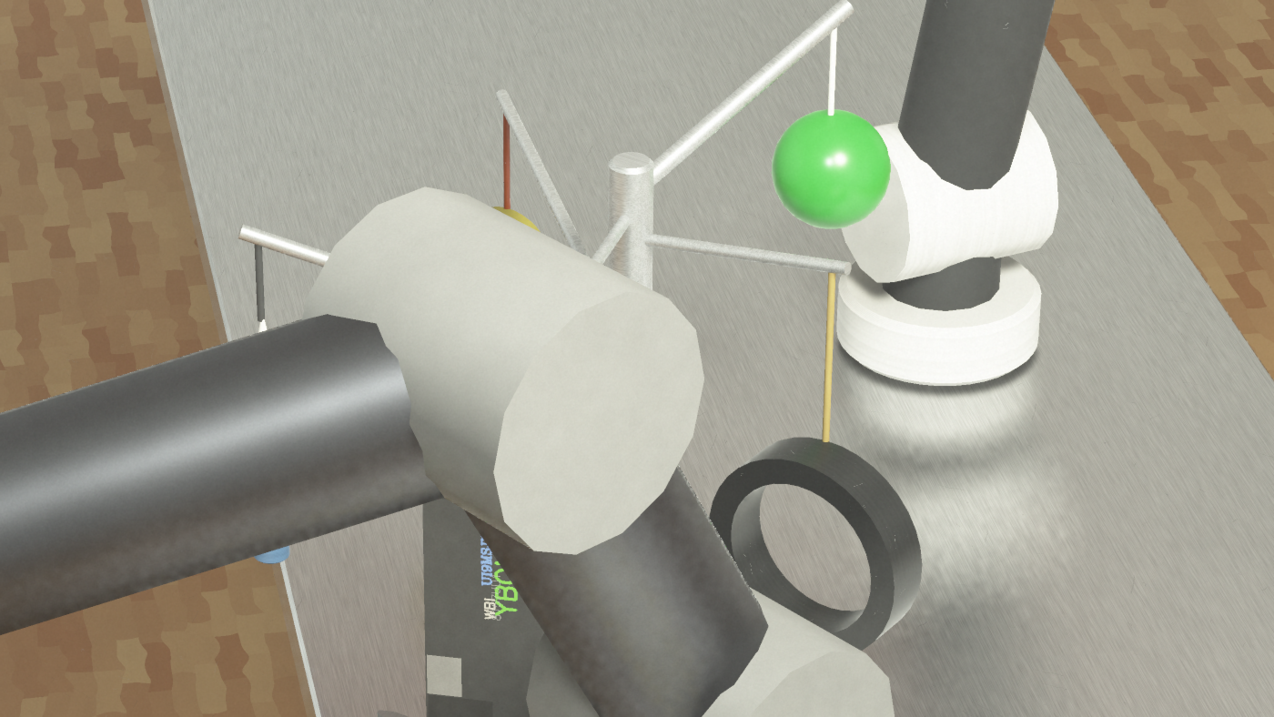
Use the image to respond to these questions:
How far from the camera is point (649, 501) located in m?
1.402

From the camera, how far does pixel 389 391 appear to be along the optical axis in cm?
136.7

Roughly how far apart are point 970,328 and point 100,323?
1616 mm

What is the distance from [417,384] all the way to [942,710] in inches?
23.33

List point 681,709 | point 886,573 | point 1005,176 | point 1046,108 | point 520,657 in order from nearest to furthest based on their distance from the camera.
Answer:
point 681,709 < point 520,657 < point 886,573 < point 1005,176 < point 1046,108

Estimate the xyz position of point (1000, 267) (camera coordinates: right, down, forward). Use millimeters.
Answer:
(194, -49, 2174)

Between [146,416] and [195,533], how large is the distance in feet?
0.140

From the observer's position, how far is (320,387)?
53.86 inches

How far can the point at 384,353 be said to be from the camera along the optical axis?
1.370 m

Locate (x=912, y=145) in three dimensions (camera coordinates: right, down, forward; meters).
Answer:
(0.143, -0.111, 2.115)

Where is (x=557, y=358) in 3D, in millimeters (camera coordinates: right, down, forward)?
(-26, 0, 1341)

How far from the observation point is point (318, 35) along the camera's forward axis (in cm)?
253.7

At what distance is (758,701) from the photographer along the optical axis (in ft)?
4.890

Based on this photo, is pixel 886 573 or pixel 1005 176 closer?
pixel 886 573

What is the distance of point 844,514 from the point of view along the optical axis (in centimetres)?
183.8

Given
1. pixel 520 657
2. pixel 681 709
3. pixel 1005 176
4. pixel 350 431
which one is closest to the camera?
pixel 350 431

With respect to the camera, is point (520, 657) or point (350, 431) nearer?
point (350, 431)

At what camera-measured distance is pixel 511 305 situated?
1.352 m

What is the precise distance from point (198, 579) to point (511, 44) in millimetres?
859

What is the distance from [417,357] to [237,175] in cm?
102.3

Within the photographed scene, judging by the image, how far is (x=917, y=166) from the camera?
2110 millimetres

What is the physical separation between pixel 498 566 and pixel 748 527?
24.4 cm

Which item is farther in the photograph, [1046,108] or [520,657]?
[1046,108]
